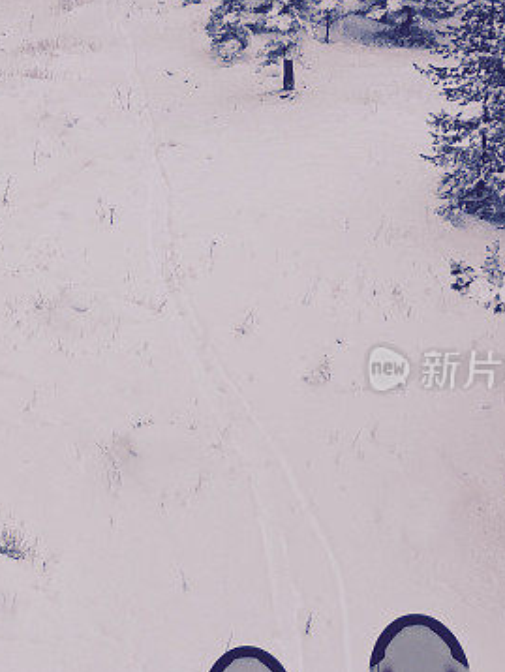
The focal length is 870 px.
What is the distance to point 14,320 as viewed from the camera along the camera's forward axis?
10720 millimetres

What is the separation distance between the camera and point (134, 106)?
21927 millimetres

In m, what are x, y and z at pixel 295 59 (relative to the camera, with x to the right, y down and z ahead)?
(1.18, -8.31, 27.03)

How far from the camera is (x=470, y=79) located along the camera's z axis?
50.5 feet

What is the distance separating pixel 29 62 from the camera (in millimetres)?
25062

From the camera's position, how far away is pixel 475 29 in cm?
1469

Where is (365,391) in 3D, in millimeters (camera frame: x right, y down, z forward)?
(1278, 660, 10493)

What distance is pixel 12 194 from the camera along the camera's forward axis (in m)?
15.3

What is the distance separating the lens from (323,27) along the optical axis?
2655cm

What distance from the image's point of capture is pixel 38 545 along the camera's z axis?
284 inches

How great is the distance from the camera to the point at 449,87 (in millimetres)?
15805

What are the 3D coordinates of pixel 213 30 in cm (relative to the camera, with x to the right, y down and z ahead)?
(-125, -892, 2598)
